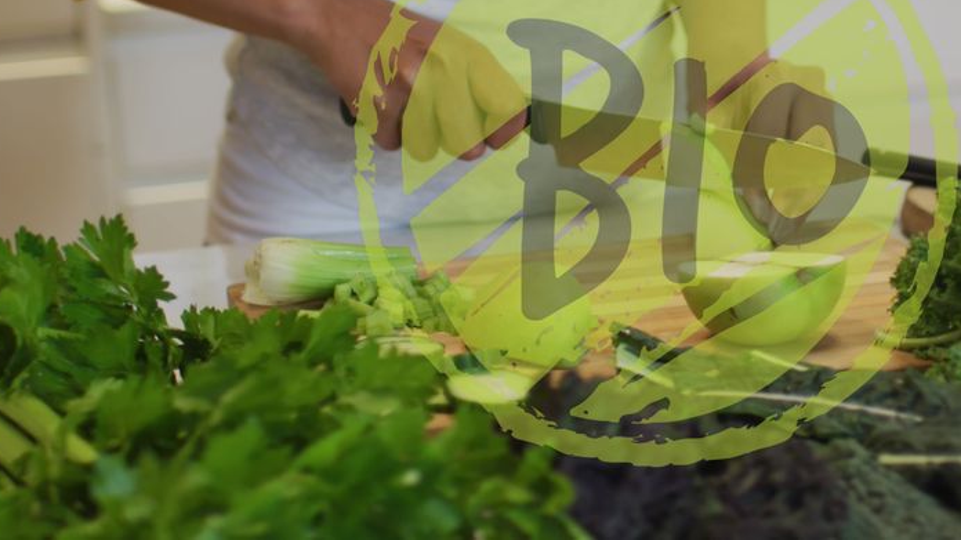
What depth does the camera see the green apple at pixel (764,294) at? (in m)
1.25 m
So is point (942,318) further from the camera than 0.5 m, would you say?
yes
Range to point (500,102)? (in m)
1.29 m
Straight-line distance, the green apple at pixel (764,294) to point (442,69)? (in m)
0.21 m
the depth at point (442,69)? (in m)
1.28 m
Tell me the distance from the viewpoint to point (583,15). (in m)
1.31 m
